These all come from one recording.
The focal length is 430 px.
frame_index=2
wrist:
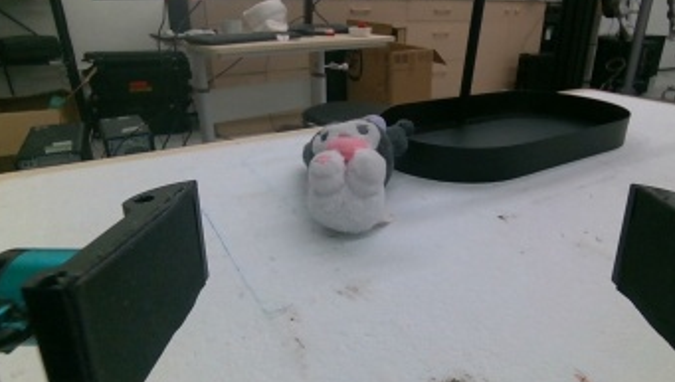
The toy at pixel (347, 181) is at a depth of 248 millimetres.
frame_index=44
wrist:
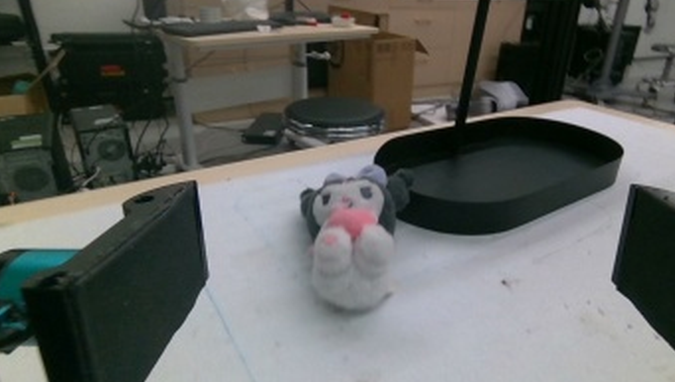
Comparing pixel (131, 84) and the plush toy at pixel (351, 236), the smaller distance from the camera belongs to the plush toy at pixel (351, 236).
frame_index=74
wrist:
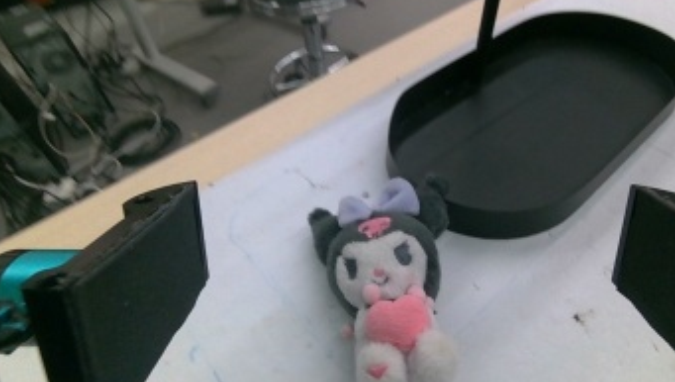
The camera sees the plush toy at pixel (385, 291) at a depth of 211 millimetres.
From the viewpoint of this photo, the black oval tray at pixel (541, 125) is 344 millimetres away.
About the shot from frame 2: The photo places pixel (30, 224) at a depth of 291 millimetres.
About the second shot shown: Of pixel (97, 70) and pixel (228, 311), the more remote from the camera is pixel (97, 70).
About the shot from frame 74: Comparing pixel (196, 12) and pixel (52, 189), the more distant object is pixel (196, 12).
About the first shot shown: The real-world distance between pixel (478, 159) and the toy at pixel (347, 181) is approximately 134 millimetres.
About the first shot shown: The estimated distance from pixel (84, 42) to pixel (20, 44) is 386 millimetres.
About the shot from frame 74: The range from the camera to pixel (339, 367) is 236 millimetres.
